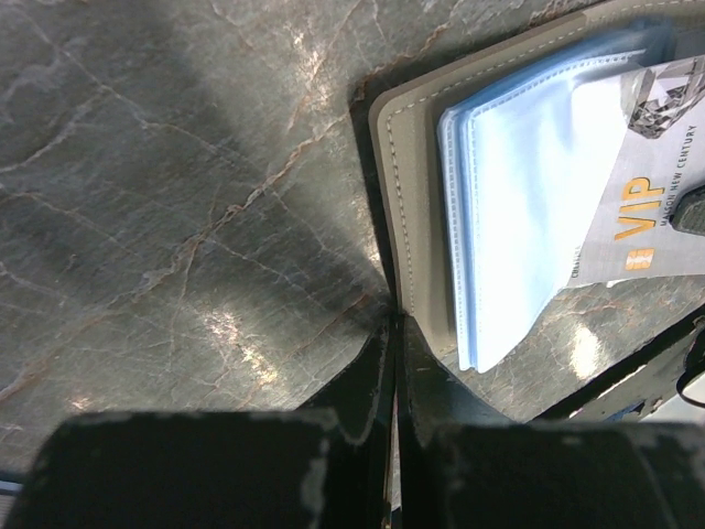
Q: Of the two, the surface at (479,258) and the surface at (39,183), which is closest to the camera?
A: the surface at (39,183)
Q: Say the depth of the surface at (696,282). No need to be exact.
A: approximately 251 millimetres
Q: Is the surface at (61,141) farther from the camera than the surface at (574,118), or is it the other way around?
A: the surface at (574,118)
Q: Measure the surface at (384,100) to the surface at (696,282), straight line. No need to be exact.
A: approximately 247 millimetres
Q: Give the depth of the surface at (384,100) relative to the camera. No need to be exact.
A: approximately 98 millimetres
Q: How far off is the surface at (61,141) from the surface at (574,118)? No need to be exact.
A: approximately 108 millimetres
Q: Say the depth of the surface at (68,397). No need to be exact.
A: approximately 115 millimetres
